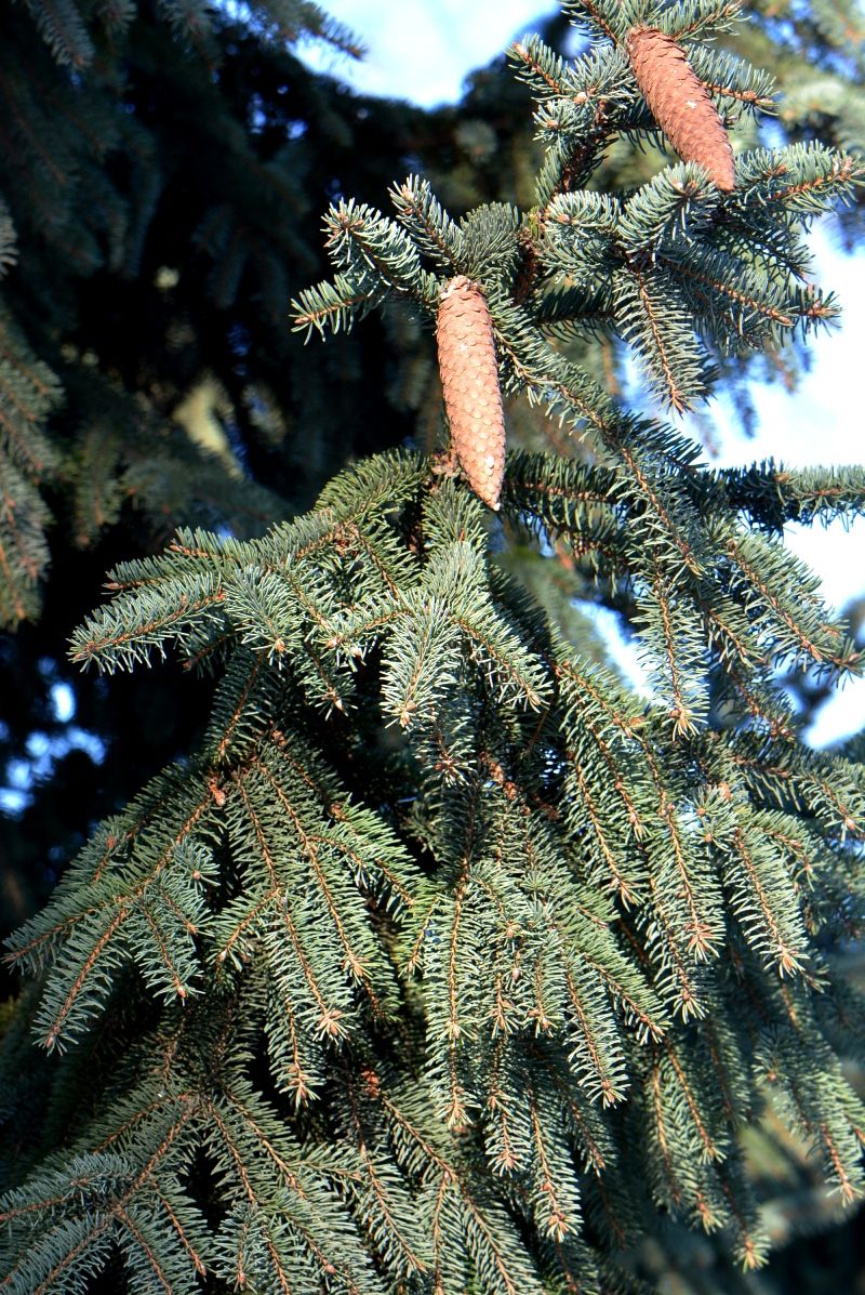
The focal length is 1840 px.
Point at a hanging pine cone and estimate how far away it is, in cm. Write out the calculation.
Location: (473, 386)
Edge pixels: (457, 277), (489, 505)
Apparent span = √((489 - 457)² + (505 - 277)²) = 230 px
Actual span ≈ 12.0 cm
Depth = focal length · actual span / apparent span = 1840 · 12.0 / 230 = 96.0 cm
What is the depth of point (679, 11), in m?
0.977
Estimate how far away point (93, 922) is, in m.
0.962
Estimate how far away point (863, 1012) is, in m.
1.182
